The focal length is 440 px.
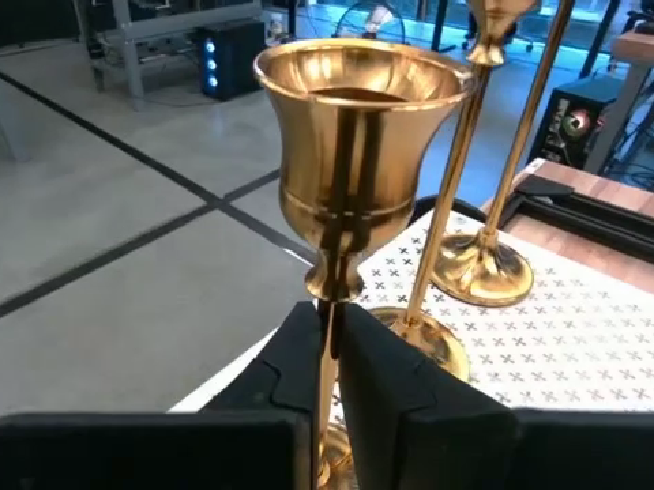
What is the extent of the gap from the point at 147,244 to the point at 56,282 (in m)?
0.388

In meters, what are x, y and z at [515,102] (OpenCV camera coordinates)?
(1.423, -1.080, 3.484)

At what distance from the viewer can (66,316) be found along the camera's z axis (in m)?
1.486

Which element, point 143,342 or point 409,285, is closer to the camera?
point 409,285

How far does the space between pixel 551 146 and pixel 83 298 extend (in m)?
2.335

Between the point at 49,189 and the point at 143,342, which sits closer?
the point at 143,342

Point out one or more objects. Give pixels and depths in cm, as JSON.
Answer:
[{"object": "short stick", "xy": [356, 162], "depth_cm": 7.9}]

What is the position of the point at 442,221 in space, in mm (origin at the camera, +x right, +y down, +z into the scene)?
(46, -10, 184)

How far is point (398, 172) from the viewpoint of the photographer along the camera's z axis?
0.084 metres

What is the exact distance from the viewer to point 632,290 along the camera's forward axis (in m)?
0.298

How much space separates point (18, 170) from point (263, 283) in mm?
1602

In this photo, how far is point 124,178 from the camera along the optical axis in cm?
225.3

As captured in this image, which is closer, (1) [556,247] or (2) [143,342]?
(1) [556,247]

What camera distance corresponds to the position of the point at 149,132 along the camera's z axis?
2718mm

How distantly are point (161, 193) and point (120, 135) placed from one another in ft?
2.683

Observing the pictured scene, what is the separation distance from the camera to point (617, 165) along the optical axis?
7.668 feet

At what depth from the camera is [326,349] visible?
0.098 metres

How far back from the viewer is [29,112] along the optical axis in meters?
2.867
